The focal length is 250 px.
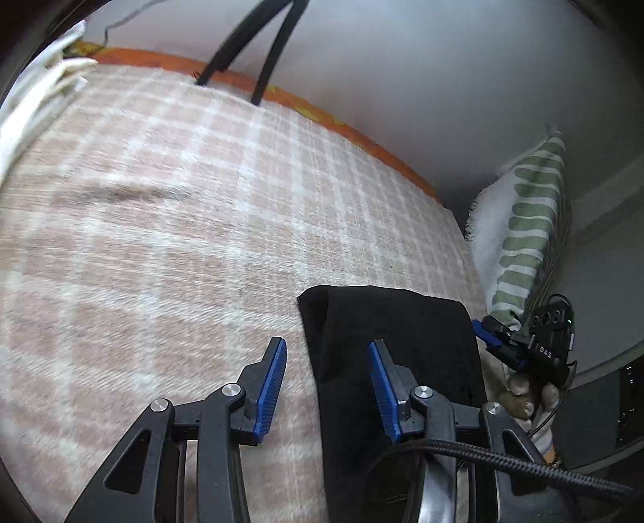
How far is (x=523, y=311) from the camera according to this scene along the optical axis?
39.8 centimetres

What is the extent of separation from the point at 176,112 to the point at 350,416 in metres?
0.264

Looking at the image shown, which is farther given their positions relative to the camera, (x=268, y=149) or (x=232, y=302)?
(x=268, y=149)

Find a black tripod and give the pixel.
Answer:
(273, 56)

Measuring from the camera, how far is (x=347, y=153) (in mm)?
294

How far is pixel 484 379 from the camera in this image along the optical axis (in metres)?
0.305

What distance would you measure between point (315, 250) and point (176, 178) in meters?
0.114

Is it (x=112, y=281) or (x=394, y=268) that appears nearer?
(x=112, y=281)

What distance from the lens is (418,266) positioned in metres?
0.283

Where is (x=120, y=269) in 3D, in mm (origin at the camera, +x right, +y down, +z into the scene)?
(-103, -4, 93)

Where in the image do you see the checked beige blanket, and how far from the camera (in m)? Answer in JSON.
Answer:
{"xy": [160, 221], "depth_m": 0.116}

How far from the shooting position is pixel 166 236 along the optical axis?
0.115 m

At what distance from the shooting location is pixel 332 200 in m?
0.225

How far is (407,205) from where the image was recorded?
342mm

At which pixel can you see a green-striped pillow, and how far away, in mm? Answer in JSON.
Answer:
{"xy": [523, 248], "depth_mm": 412}

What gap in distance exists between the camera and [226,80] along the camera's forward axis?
209 millimetres

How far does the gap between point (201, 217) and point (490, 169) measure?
629 millimetres

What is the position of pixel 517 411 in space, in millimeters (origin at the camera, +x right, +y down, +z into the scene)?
(260, 181, 222)

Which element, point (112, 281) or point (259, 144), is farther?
point (259, 144)

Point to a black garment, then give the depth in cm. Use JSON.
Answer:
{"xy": [387, 322], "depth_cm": 17.2}

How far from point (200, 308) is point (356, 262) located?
5.29 inches
